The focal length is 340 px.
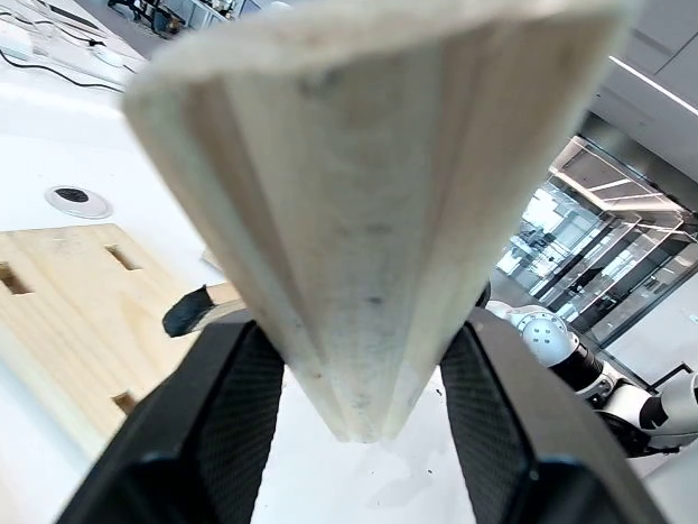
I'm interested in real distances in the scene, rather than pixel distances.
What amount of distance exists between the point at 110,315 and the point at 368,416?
0.819 ft

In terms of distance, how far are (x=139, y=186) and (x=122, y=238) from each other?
16.5 centimetres

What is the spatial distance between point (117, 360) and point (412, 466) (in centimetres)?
28.5

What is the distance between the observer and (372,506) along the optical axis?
275 mm

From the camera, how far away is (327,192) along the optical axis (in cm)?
4.5

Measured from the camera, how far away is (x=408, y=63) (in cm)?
3.6

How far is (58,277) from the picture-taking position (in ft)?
0.882

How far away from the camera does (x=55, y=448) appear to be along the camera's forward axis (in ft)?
0.641

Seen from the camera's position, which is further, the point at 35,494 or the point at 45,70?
the point at 45,70

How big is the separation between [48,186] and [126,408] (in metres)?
0.292

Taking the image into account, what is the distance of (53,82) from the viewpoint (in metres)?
0.580

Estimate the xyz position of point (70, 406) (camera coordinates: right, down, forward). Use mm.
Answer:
(-171, 89, 206)

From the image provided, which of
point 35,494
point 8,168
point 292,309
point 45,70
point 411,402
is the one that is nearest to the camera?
point 292,309

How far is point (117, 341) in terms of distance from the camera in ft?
0.820

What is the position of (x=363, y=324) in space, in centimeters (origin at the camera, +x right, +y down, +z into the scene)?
(0.3, 1.2, 6.4)

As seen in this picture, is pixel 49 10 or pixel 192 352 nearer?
pixel 192 352

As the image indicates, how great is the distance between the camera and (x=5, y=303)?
0.759 feet

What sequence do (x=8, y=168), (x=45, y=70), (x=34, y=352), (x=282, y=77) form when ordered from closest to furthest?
(x=282, y=77) → (x=34, y=352) → (x=8, y=168) → (x=45, y=70)

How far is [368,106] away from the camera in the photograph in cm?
3.8

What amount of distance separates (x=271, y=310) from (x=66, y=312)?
0.871 feet

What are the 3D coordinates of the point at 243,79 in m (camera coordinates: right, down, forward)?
(-0.011, -0.019, 0.038)

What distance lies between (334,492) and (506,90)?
0.311 m

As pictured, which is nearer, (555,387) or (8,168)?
(555,387)
